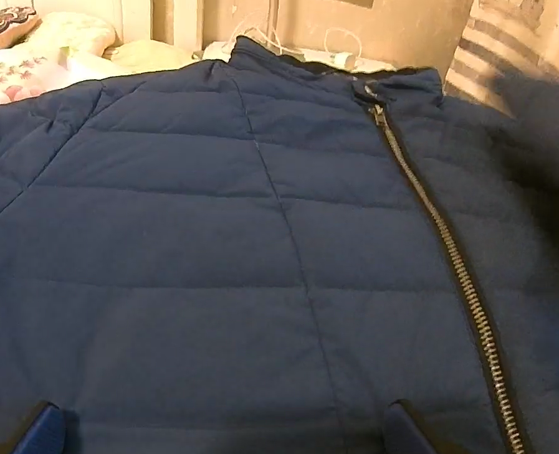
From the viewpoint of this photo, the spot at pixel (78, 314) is 4.0 in away.
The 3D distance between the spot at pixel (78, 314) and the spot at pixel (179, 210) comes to 2.2 in.
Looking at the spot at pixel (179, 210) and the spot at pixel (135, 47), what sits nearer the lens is the spot at pixel (179, 210).
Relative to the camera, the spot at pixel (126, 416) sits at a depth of 3.4 in.
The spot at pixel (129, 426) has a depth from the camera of 3.3 in.
